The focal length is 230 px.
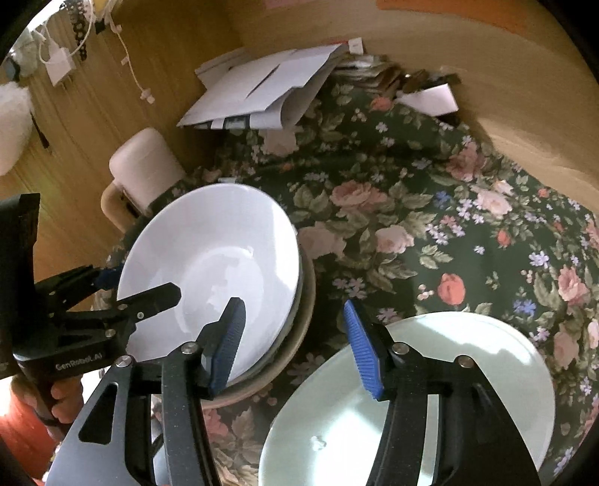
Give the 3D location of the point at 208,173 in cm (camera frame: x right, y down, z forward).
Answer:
(-12.0, -10.6, 30.4)

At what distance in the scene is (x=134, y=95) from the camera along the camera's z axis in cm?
21.2

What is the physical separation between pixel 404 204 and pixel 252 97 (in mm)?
186

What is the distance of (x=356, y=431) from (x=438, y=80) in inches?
13.02

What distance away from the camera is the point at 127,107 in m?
0.21

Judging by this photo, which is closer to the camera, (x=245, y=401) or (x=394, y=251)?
(x=245, y=401)

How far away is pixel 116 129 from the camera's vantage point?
0.22 meters

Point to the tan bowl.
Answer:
[300, 337]

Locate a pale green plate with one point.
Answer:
(490, 371)

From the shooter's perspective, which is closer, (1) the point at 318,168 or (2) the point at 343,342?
(2) the point at 343,342

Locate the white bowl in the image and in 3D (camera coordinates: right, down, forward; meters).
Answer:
(213, 269), at (-0.066, 0.018, 0.183)

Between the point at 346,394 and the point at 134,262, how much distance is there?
18.3 centimetres

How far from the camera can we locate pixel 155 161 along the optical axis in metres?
0.23

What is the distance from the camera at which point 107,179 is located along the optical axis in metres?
0.24

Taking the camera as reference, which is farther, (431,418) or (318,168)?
(318,168)

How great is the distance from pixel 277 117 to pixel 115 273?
0.20 metres

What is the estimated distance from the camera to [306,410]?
0.11 metres

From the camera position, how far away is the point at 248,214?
0.540 ft

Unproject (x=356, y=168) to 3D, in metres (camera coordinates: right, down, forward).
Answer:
(0.078, -0.096, 0.262)

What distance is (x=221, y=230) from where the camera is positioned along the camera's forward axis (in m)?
0.18
